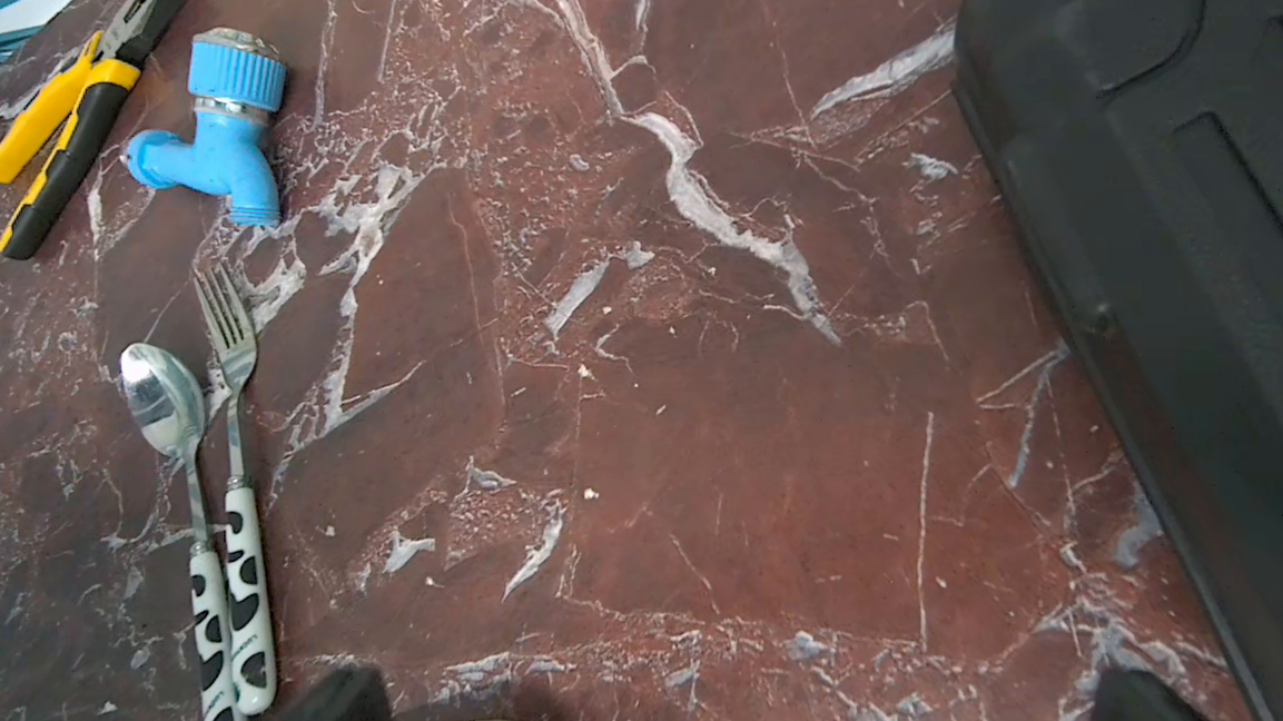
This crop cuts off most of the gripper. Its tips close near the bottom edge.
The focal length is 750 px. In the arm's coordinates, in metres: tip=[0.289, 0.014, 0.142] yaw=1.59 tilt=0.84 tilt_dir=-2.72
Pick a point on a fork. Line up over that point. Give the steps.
Fork: pixel (226, 316)
Where the gripper would land: (922, 608)
Error right in the image ≈ -0.317 m
Error up in the image ≈ 0.106 m
Image right, in the arm's axes = (cos(yaw), sin(yaw)) = (cos(1.59), sin(1.59)) = (-0.019, 1.000)
Image up, in the arm's axes = (-sin(yaw), cos(yaw)) = (-1.000, -0.019)
Move = error right * image right + error up * image up = -0.317 * (-0.019, 1.000) + 0.106 * (-1.000, -0.019) = (-0.100, -0.319) m
New position = tip + move = (0.289, 0.014) + (-0.100, -0.319) = (0.189, -0.305) m
Distance to move = sqrt((-0.100)^2 + (-0.319)^2) = 0.334 m
Lined up to begin with (within 0.02 m)? 0.334 >= 0.02, so no
